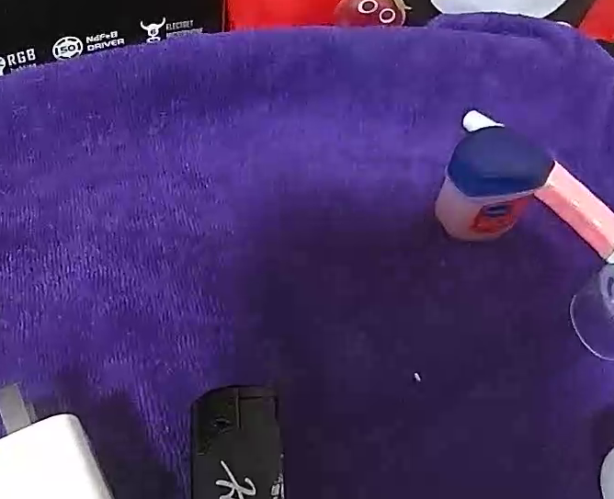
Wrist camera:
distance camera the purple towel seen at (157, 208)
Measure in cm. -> The image puts the purple towel seen at (157, 208) at a depth of 17.0 cm.
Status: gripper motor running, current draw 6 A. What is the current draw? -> The current draw is 6 A.
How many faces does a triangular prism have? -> A triangular prism has five faces.
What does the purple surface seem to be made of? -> It seems to be made of soft, fuzzy fabric, like a towel.
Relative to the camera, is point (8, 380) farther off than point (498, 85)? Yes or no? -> No.
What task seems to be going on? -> Possibly handling small items on a towel.
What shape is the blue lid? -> The blue lid is a rounded oval shape.
